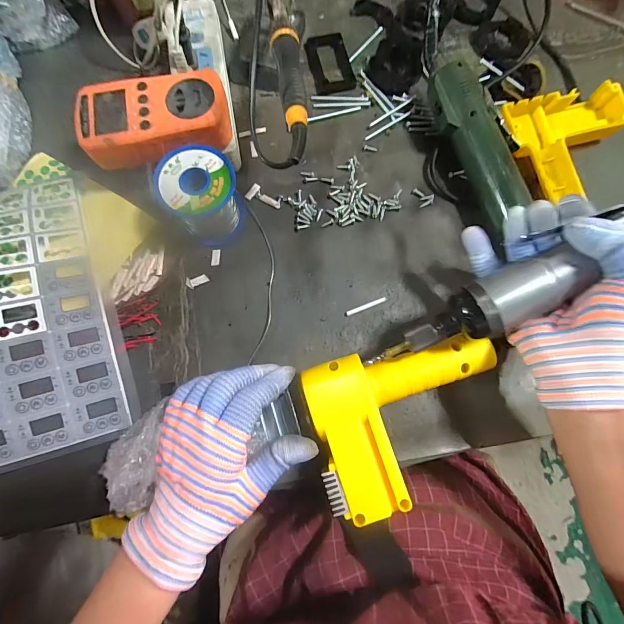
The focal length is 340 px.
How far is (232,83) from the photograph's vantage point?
1.255 ft

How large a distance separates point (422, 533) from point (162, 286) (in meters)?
0.324

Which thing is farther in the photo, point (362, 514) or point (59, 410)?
point (59, 410)

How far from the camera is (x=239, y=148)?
36.7 centimetres

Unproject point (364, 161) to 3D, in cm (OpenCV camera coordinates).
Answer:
(5.5, -16.0, 36.5)

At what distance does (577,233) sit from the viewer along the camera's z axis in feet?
0.716

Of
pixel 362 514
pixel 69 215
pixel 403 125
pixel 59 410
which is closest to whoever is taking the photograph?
pixel 362 514

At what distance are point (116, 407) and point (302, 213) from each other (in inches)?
9.85

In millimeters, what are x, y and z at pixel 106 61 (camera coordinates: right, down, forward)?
(-232, -283, 389)

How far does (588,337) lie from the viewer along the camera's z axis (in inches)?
8.28

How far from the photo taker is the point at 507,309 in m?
0.244

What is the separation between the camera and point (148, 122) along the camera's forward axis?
29.6cm

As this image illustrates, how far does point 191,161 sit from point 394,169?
0.204m

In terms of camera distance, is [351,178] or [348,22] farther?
[348,22]

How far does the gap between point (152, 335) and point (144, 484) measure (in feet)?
0.415

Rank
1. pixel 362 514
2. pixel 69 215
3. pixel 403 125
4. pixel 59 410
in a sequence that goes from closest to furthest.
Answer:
pixel 362 514 < pixel 59 410 < pixel 69 215 < pixel 403 125

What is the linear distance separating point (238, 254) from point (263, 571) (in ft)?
0.984

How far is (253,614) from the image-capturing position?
303mm

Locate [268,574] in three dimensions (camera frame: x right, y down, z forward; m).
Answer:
(-0.040, 0.243, 0.318)

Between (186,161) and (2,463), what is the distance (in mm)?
291

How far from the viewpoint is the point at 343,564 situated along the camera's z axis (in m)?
0.294

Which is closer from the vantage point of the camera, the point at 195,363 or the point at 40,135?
the point at 195,363

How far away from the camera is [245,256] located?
33.7 cm
